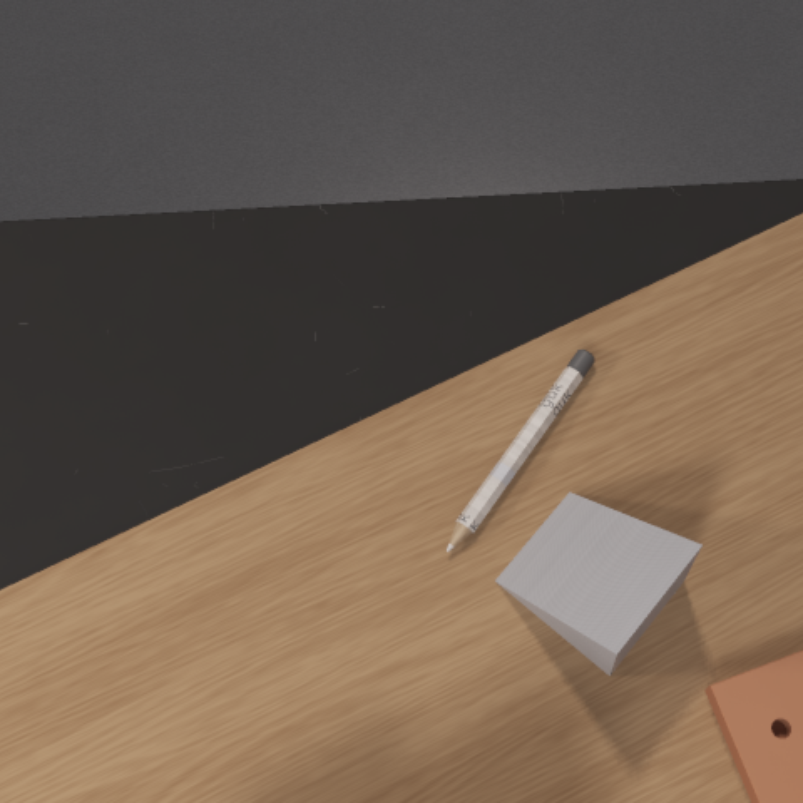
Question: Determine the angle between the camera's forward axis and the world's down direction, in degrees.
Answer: 23°.

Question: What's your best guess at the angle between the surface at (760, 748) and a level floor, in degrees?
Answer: 0°.

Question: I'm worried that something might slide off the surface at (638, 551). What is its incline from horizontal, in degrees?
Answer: 46°.

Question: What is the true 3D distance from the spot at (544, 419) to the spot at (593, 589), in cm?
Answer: 8.5 centimetres.

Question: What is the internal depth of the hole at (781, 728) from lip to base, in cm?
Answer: 0.9 centimetres.

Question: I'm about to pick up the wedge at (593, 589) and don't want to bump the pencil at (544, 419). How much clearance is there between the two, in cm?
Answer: 1.9 centimetres.

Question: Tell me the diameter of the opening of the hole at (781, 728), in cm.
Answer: 0.7 centimetres.

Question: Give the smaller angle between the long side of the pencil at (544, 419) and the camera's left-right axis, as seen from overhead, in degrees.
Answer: 53°.

